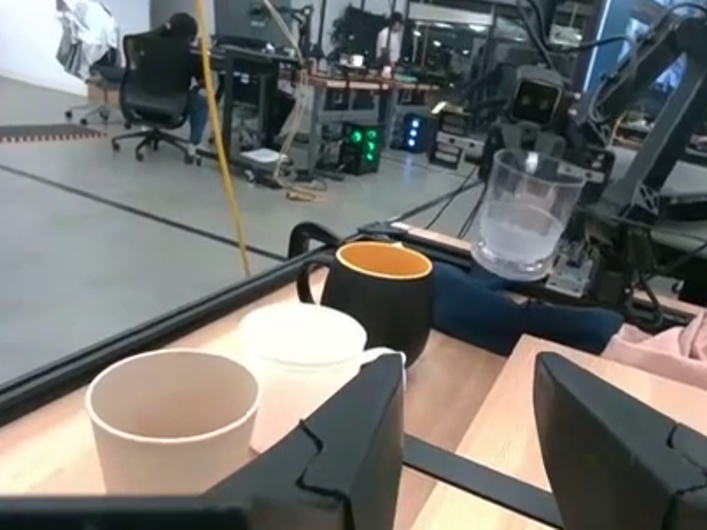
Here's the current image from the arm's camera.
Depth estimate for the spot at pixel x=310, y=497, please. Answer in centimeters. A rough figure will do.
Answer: 6 centimeters
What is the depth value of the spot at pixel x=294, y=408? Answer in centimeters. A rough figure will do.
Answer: 39 centimeters
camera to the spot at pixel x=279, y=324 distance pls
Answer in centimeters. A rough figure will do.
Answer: 41 centimeters
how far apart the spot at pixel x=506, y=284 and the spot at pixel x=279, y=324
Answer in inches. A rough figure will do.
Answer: 18 inches
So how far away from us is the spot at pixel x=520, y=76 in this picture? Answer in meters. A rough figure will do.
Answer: 0.55 meters
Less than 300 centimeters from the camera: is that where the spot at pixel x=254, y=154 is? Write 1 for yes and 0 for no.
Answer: 0
